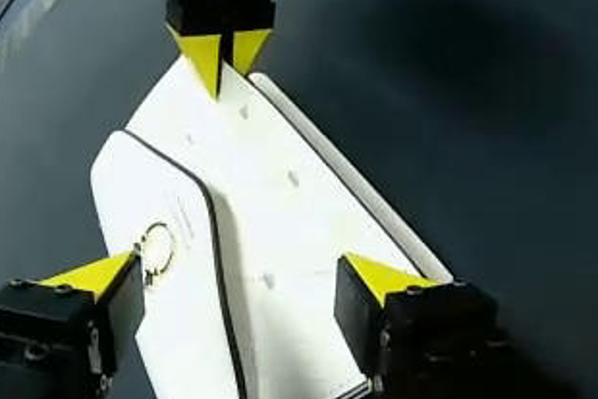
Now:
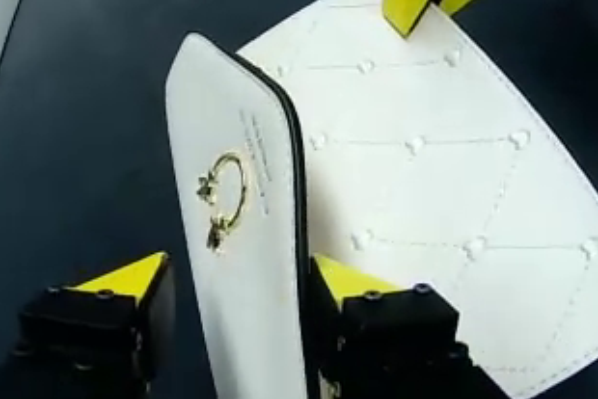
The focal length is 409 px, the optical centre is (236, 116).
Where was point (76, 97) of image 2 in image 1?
[47, 220]
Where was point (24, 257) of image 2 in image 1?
hidden
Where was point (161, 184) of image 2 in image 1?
hidden
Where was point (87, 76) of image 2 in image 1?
[50, 199]
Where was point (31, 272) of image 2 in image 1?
hidden
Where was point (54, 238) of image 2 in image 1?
hidden
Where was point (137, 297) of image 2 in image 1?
on the gripper
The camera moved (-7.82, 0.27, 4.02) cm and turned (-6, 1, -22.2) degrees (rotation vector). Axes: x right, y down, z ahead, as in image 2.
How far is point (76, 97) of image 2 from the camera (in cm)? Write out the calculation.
In image 1: (47, 220)
Lens distortion: too large to triangulate
Depth ≈ 34.2 cm
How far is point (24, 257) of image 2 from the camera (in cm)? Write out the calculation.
In image 1: hidden, so can't triangulate
Depth ≈ 26.2 cm
